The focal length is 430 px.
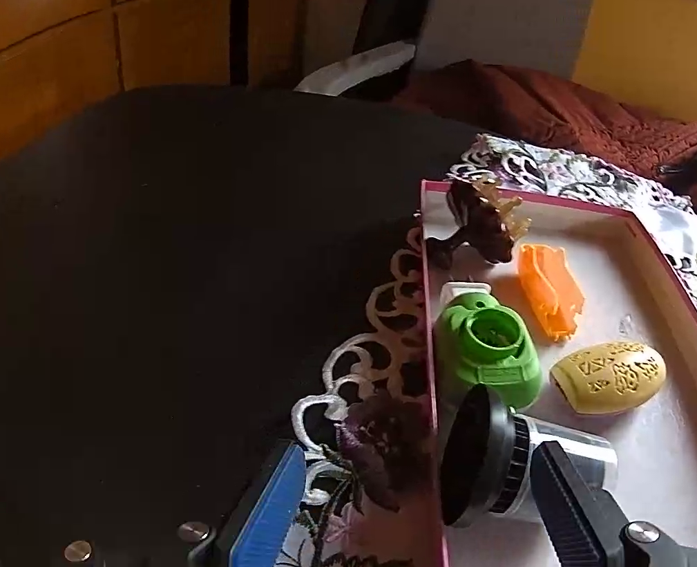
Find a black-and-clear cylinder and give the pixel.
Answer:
[495,465]

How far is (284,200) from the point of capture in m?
0.344

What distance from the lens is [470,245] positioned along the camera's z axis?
0.290m

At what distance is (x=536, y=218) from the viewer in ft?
1.026

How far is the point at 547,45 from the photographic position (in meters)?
0.778

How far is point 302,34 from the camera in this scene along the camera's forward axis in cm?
127.6

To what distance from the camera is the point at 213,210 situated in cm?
33.6

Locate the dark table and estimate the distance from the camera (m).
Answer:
(150, 264), 0.287 m

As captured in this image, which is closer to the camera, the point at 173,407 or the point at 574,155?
the point at 173,407

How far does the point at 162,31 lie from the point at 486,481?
1049 mm

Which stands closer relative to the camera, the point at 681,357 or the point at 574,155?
the point at 681,357

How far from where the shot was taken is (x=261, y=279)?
0.898 feet

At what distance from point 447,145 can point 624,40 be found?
0.681 m

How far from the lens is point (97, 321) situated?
248mm

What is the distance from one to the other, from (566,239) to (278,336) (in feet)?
0.772

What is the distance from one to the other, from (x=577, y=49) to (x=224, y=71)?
0.890 meters

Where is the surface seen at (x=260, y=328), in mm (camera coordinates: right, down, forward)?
(-52, 25, 242)

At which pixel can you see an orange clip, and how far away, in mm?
[550, 285], 237 mm

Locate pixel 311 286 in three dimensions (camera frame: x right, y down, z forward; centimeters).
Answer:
(-2.3, 0.2, 26.9)

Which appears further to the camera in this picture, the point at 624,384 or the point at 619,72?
the point at 619,72
